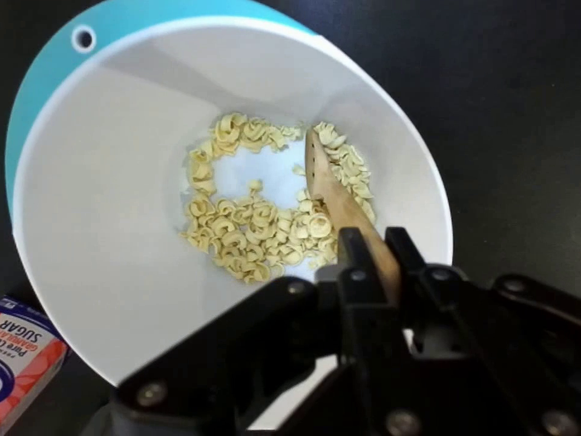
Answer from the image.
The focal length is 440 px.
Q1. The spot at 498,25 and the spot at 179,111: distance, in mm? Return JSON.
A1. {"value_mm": 285}

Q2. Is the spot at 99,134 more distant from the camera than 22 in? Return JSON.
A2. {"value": false}

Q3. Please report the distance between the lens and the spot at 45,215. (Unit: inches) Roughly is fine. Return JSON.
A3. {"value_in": 13}

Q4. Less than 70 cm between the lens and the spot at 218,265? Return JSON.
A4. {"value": true}

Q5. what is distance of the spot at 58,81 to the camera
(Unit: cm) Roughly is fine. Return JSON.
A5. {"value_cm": 27}

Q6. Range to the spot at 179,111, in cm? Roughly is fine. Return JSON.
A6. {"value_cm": 38}

